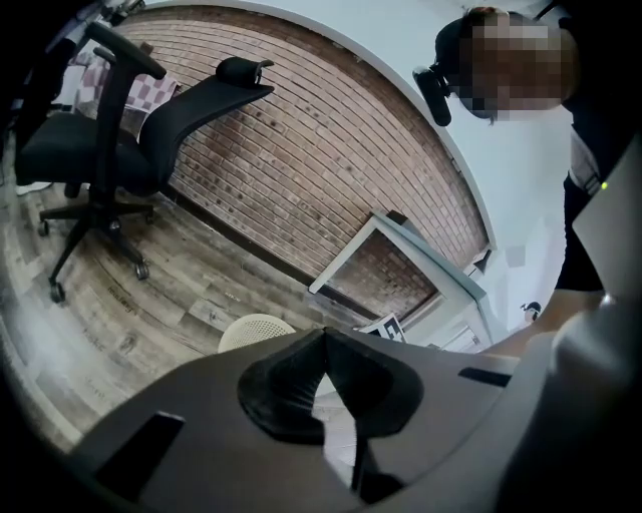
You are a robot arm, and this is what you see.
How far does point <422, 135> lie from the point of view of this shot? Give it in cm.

Approx. 70.1 centimetres.

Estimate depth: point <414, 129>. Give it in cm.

Approx. 68.7 centimetres.

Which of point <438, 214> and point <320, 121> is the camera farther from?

Point <438, 214>.

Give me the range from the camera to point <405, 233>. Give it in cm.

Approx. 55.8 centimetres.

